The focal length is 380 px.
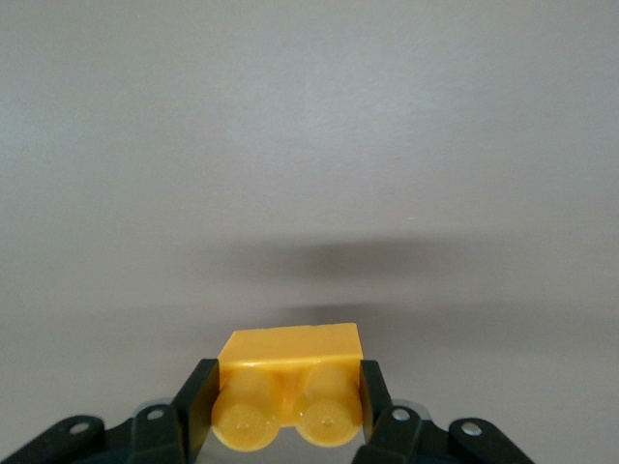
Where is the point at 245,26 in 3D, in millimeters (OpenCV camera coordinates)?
(-48, -148, 263)

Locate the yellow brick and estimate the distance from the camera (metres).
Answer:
[288, 384], 0.150 metres

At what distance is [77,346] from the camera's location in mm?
314

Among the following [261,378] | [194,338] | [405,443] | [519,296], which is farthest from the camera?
[194,338]

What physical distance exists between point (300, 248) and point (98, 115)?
18.4cm

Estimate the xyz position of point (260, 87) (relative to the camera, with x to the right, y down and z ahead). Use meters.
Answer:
(-0.037, -0.107, 0.269)

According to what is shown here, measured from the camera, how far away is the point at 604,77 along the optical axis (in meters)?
0.250

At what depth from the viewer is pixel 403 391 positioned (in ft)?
0.976

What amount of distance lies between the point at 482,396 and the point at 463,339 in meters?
0.051

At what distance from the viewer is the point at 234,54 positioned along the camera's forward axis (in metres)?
0.267

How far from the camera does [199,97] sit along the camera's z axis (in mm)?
274

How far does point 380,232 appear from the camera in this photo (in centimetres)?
27.9

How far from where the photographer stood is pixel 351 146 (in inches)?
10.66

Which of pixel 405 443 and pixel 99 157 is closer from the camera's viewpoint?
pixel 405 443

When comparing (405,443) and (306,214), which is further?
(306,214)

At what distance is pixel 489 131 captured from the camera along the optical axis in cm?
26.2

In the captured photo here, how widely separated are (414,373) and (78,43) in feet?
1.170

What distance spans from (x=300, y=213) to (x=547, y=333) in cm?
20.8
